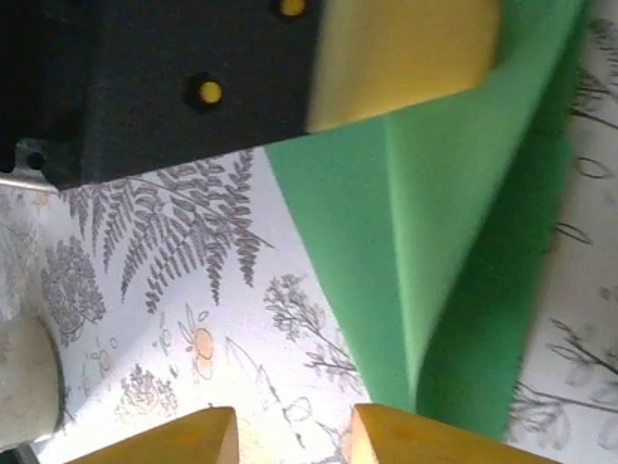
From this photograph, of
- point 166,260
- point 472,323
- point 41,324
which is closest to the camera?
point 472,323

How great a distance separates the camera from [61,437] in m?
0.30

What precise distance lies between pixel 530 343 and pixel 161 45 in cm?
8.7

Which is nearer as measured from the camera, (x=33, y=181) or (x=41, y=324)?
(x=33, y=181)

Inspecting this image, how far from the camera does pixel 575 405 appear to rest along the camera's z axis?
110 mm

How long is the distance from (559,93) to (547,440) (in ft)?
0.22

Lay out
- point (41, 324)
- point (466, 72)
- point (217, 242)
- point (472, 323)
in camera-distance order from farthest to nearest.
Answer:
1. point (41, 324)
2. point (217, 242)
3. point (472, 323)
4. point (466, 72)

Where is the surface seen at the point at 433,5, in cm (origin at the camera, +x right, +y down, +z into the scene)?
(1.9, -3.5, 8.9)

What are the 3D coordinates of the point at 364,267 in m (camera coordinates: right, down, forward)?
(0.013, 0.008, 0.141)

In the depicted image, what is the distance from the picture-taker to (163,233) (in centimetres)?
21.1

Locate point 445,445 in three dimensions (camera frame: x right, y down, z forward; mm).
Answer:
(17, 27, 76)

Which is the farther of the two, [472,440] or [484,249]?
[484,249]

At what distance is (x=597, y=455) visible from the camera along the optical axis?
0.353ft

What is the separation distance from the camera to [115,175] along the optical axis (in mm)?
86

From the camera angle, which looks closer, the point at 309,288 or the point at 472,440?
the point at 472,440

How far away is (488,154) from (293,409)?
9.2cm

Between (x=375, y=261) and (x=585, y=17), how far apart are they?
0.218ft

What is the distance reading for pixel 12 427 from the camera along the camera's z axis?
11.11 inches

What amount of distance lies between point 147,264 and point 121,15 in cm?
15.2

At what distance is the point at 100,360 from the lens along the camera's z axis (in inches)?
10.12

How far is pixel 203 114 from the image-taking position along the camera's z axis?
0.08 metres

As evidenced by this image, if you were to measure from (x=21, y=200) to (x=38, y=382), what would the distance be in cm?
10.2

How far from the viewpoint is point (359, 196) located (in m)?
0.14
